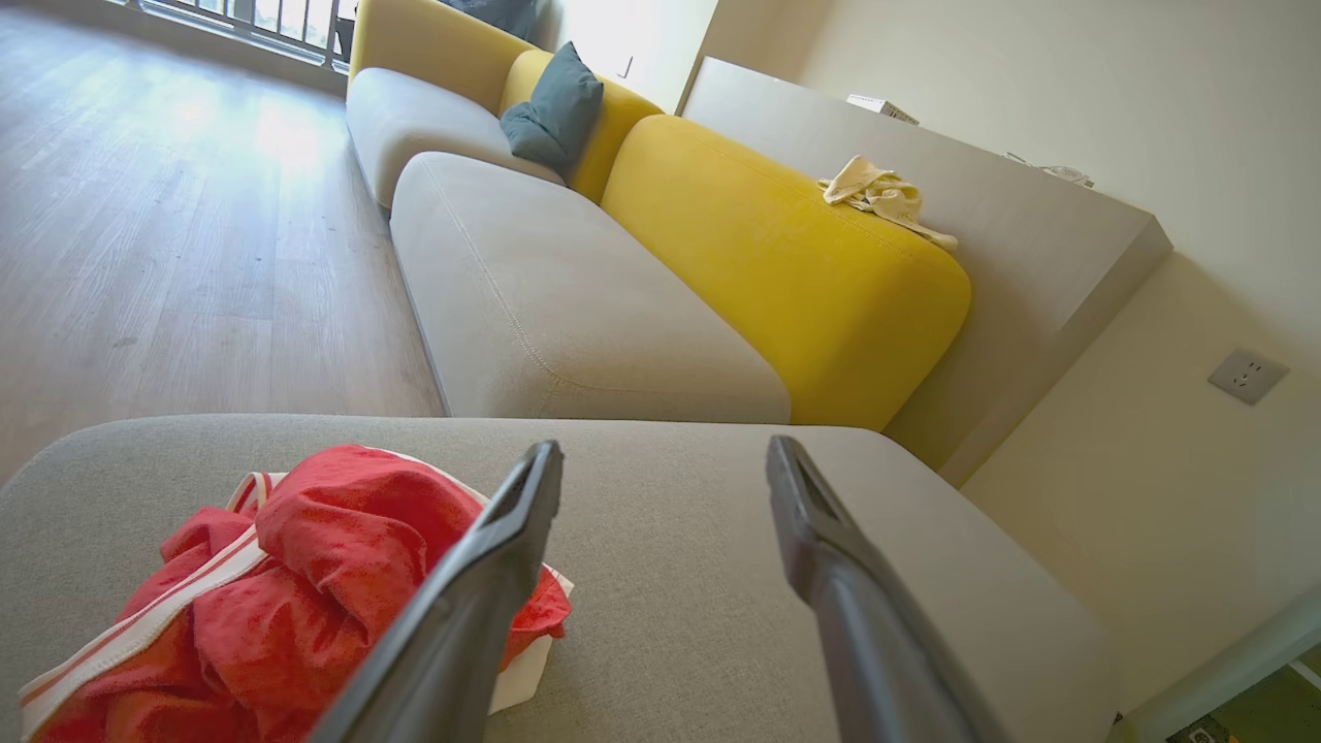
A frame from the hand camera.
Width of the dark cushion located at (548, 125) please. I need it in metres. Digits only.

0.338

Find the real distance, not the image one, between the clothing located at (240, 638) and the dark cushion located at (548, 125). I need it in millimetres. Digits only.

1739

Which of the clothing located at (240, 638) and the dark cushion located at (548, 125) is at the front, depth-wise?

clothing

